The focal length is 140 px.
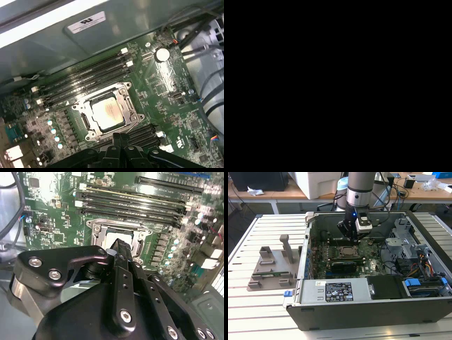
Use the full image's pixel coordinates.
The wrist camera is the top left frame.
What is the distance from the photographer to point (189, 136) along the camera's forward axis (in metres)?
0.225

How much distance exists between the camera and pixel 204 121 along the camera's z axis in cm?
22.4

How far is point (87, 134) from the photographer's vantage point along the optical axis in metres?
0.230

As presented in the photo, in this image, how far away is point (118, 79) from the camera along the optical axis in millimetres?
224

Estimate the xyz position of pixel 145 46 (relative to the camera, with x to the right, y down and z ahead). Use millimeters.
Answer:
(55, -63, 221)

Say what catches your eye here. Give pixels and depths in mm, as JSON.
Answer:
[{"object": "grey case wall", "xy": [116, 38], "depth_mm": 188}, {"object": "cpu", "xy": [107, 113], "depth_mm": 219}, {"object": "coin battery", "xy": [161, 54], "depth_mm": 215}, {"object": "socket", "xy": [101, 93], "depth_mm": 224}, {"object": "green motherboard", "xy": [164, 87], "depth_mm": 223}]

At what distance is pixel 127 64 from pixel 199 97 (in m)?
0.130

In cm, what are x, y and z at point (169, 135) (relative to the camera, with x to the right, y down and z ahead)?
(9.6, 8.2, 22.6)

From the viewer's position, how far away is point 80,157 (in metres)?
0.101

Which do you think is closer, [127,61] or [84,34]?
[84,34]

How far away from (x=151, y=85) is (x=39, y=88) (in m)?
0.178

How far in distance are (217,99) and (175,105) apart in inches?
2.94

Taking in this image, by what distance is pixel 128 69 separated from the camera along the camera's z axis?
21.7 centimetres

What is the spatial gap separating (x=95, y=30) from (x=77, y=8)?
43 mm

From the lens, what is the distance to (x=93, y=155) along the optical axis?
4.18 inches

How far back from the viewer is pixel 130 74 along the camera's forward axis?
0.224m

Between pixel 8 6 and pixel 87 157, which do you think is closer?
pixel 8 6

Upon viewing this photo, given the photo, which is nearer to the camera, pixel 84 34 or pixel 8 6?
pixel 8 6
